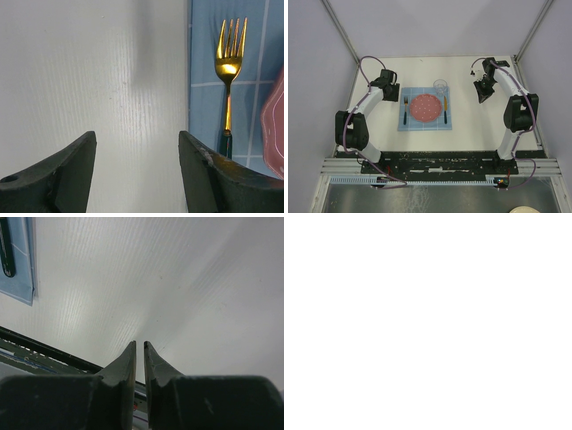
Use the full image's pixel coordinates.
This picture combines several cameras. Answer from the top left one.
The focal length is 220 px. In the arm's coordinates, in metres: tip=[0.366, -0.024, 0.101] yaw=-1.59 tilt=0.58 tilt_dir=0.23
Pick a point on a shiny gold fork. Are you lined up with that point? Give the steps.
Shiny gold fork: pixel (229, 84)
Going straight down, the gripper lands at: (149, 98)
Offset right in the image ≈ 0.078 m
Offset up in the image ≈ 0.018 m
Image right, in the arm's axes = (cos(yaw), sin(yaw)) = (cos(-1.59), sin(-1.59)) = (-0.019, -1.000)
Image up, in the arm's axes = (-sin(yaw), cos(yaw)) = (1.000, -0.019)
Move = offset right · image right + offset up · image up = 0.078 · (-0.019, -1.000) + 0.018 · (1.000, -0.019) = (0.017, -0.078) m
Target = tip + move = (0.366, -0.024) + (0.017, -0.078) = (0.383, -0.102) m
Distance to move = √(0.017² + (-0.078)²) = 0.080 m
Lined up (within 0.02 m)? 0.080 ≥ 0.02, so no
